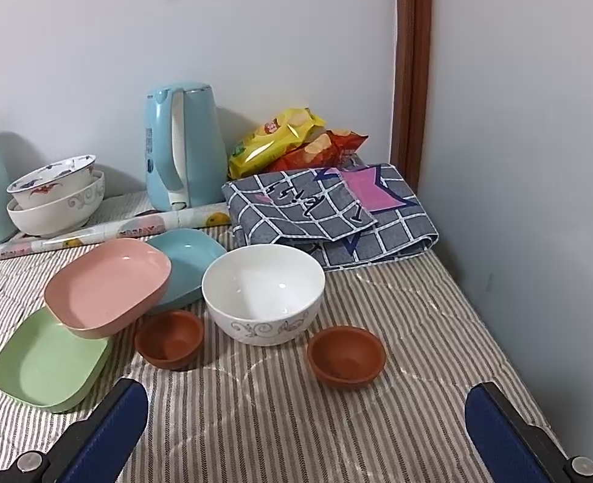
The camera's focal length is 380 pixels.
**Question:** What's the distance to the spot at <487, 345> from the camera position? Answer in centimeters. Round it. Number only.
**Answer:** 36

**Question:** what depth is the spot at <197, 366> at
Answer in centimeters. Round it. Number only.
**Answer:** 34

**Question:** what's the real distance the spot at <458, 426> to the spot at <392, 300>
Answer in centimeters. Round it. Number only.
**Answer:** 17

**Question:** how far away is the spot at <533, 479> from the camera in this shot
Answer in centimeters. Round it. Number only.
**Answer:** 6

